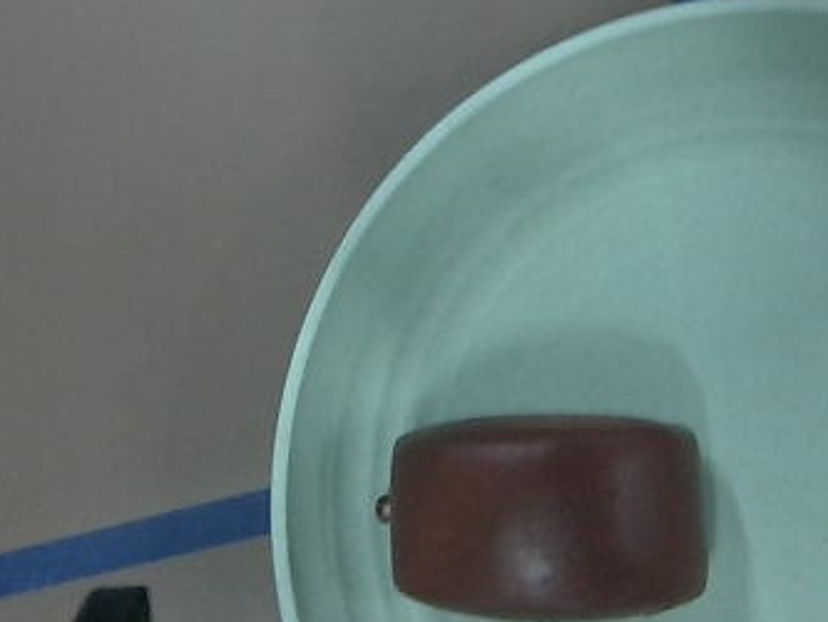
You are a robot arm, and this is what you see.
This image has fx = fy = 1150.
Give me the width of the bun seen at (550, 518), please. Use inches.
1.5 in.

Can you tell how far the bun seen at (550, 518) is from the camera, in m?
0.212 m.

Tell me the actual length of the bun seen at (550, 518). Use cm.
6.3 cm.

